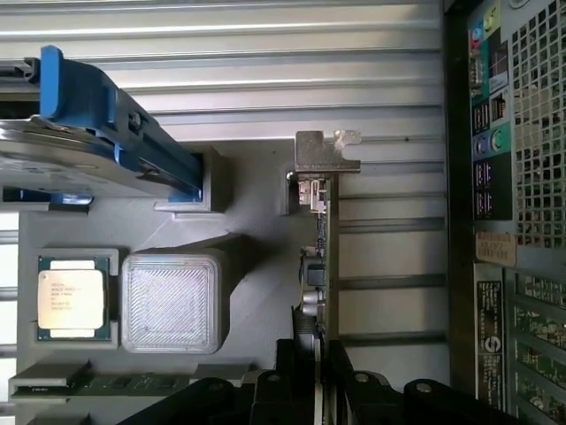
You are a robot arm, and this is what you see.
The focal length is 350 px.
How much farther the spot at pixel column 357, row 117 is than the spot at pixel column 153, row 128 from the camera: 4.5 inches.
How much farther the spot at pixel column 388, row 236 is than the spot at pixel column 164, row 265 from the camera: 5.7 inches.
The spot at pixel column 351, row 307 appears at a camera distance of 9.3 inches.
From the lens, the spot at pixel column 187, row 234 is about 9.1 inches away.
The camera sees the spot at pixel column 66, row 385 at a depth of 8.1 inches.
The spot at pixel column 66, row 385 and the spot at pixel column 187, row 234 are 4.5 inches apart.
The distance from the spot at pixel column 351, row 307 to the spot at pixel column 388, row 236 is 2.1 inches.
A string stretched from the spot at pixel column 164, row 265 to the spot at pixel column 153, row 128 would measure 2.1 inches.
